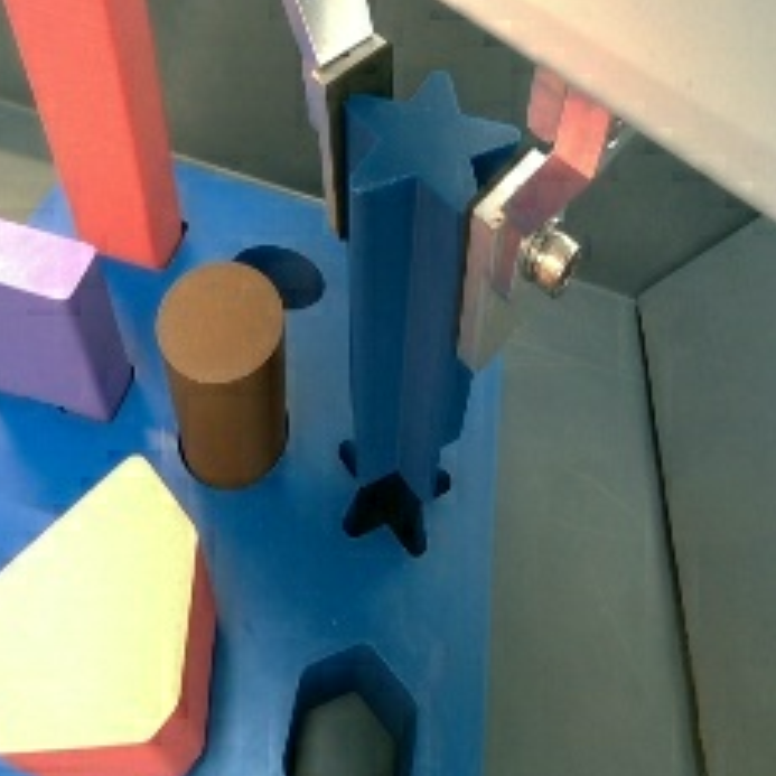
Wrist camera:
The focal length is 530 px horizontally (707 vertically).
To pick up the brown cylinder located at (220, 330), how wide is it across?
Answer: approx. 3.6 centimeters
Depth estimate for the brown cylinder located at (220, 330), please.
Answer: approx. 16.8 centimeters
